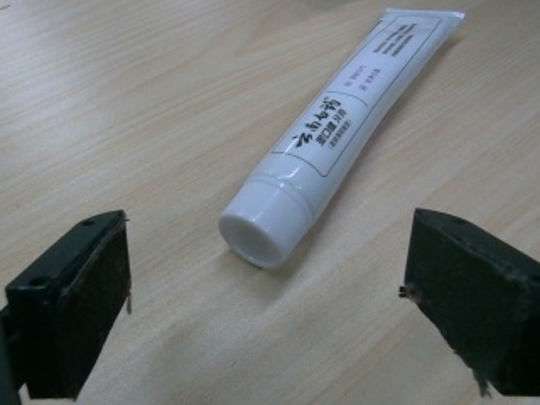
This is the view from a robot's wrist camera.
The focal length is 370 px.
- Can you tell if the spot at (x=208, y=385) is closer to the camera than the white toothpaste tube at pixel (x=338, y=127)? Yes or no?
- yes
- I need the actual distance from the spot at (x=323, y=120) to the spot at (x=142, y=66), not the on-screen one. Measure in centimeters. Round it.
- Looks like 12 centimeters.
- Of the two, the spot at (x=184, y=365) and the spot at (x=167, y=117), which is closest to the camera?
- The spot at (x=184, y=365) is nearer the lens.
- Distance from camera: which is greater, the spot at (x=301, y=184) or the spot at (x=142, y=66)?
- My answer is the spot at (x=142, y=66).
